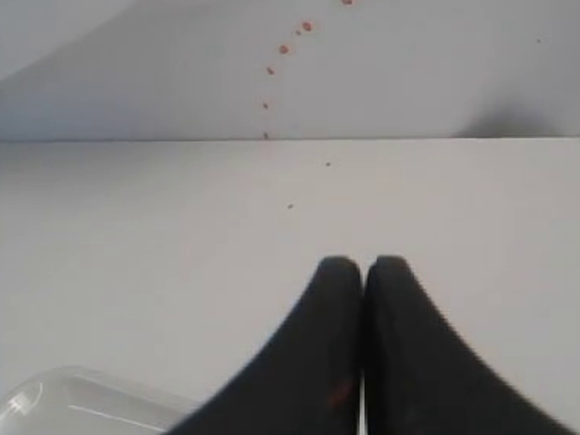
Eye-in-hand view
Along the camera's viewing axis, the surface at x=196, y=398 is 382mm out.
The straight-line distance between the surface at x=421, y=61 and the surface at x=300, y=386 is 438mm.
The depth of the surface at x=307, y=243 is 467mm.
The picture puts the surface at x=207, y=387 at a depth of 386mm.
